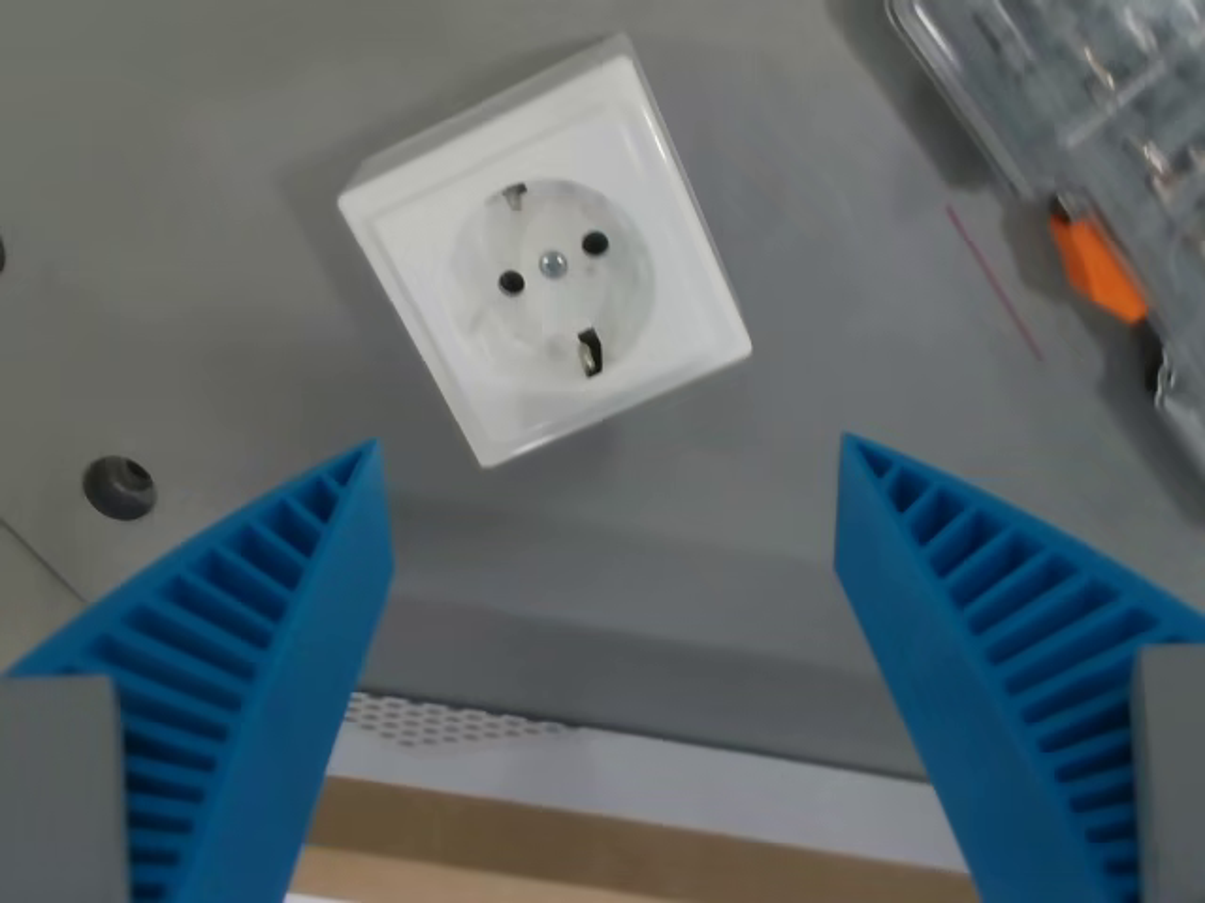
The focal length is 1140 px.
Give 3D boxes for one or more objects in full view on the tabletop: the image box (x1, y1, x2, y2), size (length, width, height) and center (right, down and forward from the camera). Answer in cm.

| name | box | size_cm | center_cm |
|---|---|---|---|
| white power socket | [339, 36, 751, 467] | [6.0, 5.9, 5.0] | [-1.0, -4.3, 23.5] |

